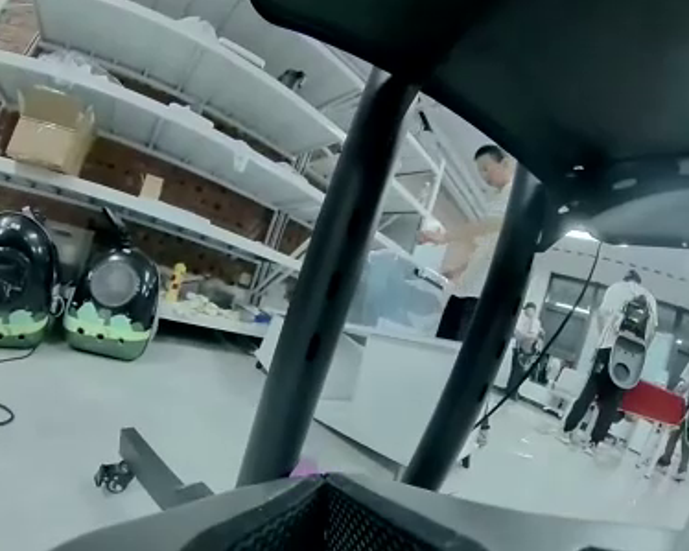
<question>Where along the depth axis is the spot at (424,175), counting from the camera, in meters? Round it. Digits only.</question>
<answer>2.6</answer>
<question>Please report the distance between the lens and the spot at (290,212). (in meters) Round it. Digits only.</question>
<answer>2.2</answer>
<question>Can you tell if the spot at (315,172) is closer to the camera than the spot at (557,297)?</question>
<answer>Yes</answer>
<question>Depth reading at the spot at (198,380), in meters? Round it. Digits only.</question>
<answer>0.9</answer>
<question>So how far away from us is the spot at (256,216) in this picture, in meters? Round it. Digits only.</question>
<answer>2.1</answer>
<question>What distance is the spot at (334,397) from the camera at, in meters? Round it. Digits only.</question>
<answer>1.1</answer>
